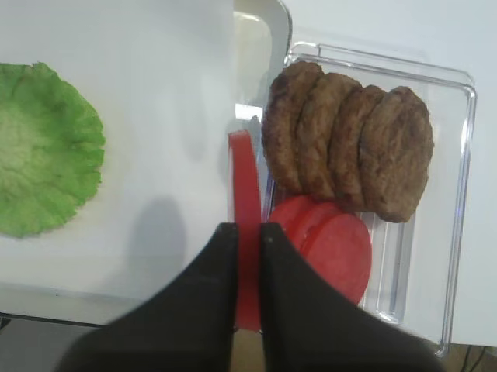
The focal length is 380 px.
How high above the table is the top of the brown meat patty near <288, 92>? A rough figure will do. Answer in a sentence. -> Its top is 0.07 meters up.
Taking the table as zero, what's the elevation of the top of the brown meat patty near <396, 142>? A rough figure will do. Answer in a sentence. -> It reaches 0.06 meters.
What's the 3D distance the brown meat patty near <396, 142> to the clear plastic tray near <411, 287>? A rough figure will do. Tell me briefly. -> Around 0.13 meters.
